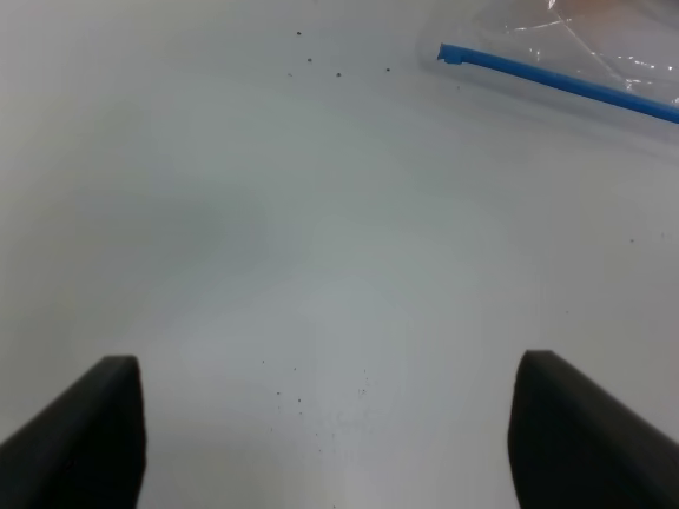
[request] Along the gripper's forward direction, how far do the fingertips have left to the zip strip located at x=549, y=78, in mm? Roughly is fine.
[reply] 364
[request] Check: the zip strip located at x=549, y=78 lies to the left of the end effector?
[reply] no
